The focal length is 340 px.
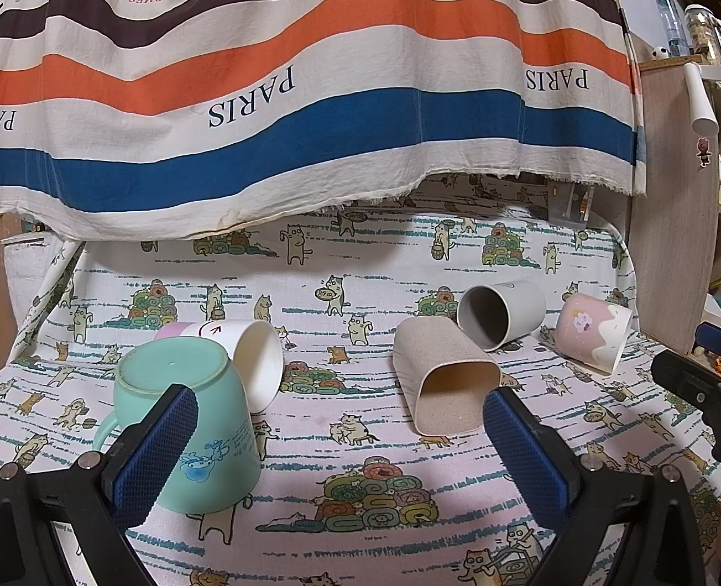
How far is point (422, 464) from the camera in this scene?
0.726 ft

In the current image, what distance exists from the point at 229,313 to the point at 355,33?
0.366 m

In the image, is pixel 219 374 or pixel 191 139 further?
pixel 191 139

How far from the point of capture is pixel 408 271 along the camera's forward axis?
0.454 meters

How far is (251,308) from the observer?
16.45 inches

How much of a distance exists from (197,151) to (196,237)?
4.19 inches

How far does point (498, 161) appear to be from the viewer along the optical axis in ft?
1.217

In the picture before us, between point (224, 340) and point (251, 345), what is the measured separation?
0.041m

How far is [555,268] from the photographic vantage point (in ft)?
1.601

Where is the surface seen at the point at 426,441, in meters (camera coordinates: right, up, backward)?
(0.053, -0.117, -0.247)

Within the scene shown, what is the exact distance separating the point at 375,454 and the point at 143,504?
19.4cm

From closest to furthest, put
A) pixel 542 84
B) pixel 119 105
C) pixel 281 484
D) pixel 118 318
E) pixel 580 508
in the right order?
pixel 580 508, pixel 281 484, pixel 119 105, pixel 118 318, pixel 542 84

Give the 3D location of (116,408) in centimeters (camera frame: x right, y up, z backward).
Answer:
(-13.4, -6.5, -14.5)

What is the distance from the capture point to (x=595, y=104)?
1.195ft

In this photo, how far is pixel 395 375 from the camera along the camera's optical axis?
0.342 metres

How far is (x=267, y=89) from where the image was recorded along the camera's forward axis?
324mm

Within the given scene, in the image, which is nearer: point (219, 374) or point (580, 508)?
point (580, 508)

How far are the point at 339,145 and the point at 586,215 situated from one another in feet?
1.425

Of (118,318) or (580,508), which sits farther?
(118,318)

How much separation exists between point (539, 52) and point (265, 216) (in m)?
0.513

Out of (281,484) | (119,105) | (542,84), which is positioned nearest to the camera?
(281,484)

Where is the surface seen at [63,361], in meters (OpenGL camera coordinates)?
(-0.387, -0.093, -0.312)

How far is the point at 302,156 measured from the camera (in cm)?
30.6
